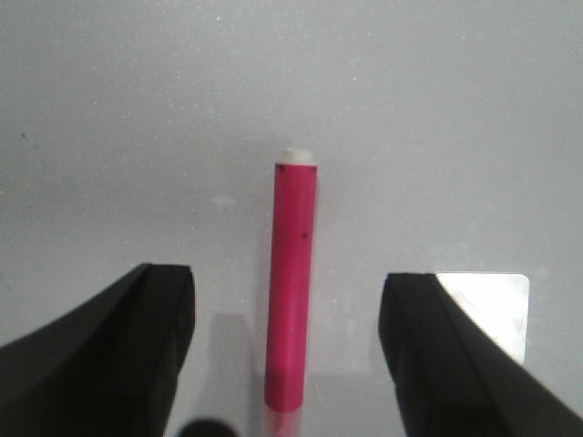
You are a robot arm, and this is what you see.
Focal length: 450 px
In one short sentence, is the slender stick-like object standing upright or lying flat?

It is lying flat.

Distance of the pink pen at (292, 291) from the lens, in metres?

0.162

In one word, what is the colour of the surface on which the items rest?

Grey

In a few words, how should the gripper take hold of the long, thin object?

Grasp it gently across its middle.

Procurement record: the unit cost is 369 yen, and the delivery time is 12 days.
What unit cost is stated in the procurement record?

369 yen

